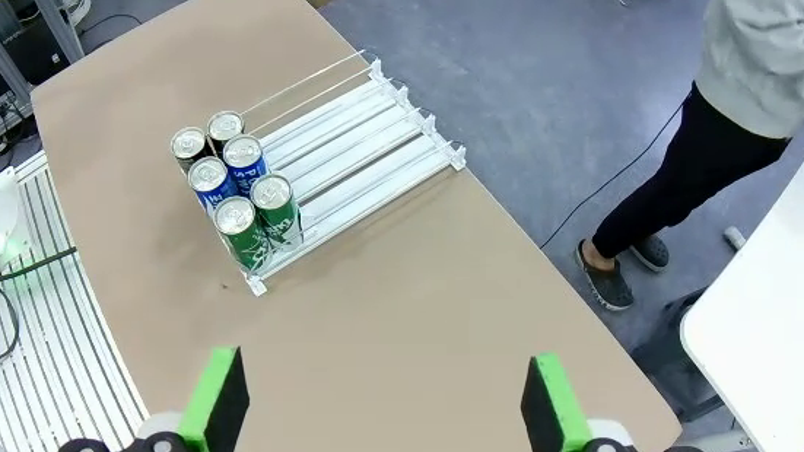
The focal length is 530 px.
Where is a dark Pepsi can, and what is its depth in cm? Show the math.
Pixel: (209, 178)
Edges: (196, 192), (227, 172)
Size in pixels = sqrt((227 - 196)**2 + (192 - 172)**2) = 37 px
Real size ~ 4.7 cm
Depth = focal length * real size / size in pixels = 530 * 4.7 / 37 = 67.3 cm
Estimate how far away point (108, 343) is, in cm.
82.3
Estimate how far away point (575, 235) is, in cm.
173.8
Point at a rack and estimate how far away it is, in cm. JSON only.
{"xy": [365, 146], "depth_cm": 82.9}
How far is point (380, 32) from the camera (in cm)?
217.3
